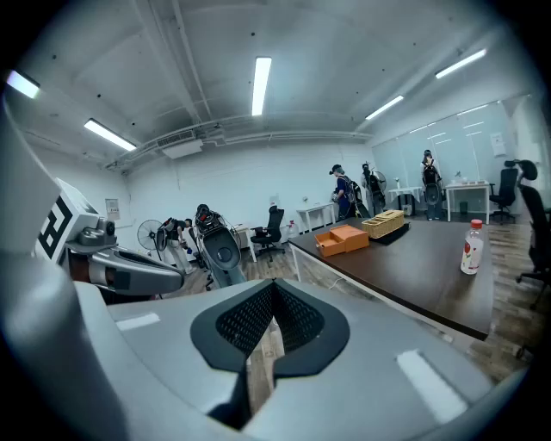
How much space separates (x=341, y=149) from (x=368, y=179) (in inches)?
65.48

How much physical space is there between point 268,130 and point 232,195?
185.9 centimetres

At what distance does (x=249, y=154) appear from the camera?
3.24m

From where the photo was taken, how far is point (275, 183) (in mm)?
3408

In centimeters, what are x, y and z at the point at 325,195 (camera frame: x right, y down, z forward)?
(141.9, -61.6, 369.3)

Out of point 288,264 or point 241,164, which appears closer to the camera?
point 288,264

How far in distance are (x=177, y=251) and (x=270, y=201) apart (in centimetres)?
248.4

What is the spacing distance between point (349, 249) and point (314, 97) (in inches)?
149.94

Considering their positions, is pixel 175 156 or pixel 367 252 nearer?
pixel 367 252

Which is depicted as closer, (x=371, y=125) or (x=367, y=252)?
(x=367, y=252)

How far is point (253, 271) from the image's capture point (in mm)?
2117

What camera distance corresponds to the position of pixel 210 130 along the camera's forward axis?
2468 millimetres

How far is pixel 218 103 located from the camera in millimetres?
2014

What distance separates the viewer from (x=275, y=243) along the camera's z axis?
10.046 ft

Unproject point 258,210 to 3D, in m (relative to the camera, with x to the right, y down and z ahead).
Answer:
(-0.496, -0.139, 3.346)

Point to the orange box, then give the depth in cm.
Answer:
[342, 239], 66.5 cm

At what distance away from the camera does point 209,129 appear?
2450 mm

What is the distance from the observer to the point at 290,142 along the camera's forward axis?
3450 millimetres
